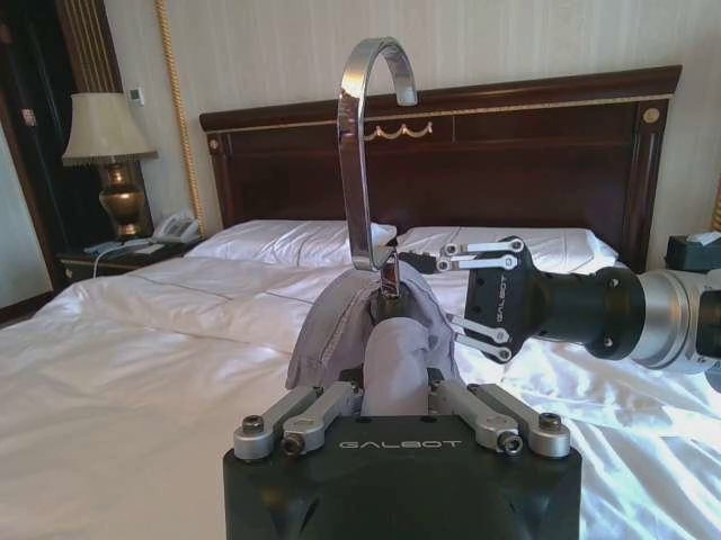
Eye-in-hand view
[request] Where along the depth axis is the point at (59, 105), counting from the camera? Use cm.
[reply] 303.6
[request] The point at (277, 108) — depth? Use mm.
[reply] 1994
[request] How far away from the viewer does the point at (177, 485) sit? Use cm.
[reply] 64.9
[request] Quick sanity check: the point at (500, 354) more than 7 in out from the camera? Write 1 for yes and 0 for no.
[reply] 1
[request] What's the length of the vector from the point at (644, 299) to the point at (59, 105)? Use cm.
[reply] 376.4
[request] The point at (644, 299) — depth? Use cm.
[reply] 29.6
